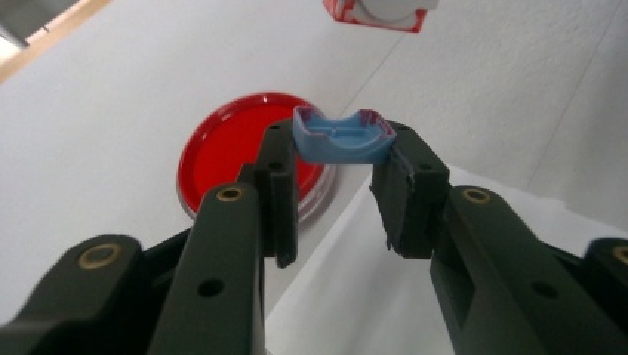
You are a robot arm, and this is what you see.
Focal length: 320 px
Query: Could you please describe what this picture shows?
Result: The picture shows a dark two-fingered gripper holding a small light blue piece above a white surface, with a round red object and part of a red and white item nearby.
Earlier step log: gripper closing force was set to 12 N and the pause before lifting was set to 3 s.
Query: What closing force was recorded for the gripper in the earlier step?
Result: The recorded gripper closing force was 12 N.
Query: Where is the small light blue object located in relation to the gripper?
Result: Between the gripper's two fingers
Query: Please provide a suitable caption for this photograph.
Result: A black robotic gripper holds a small blue object above a white surface.
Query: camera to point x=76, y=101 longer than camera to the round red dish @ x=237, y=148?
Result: Yes.
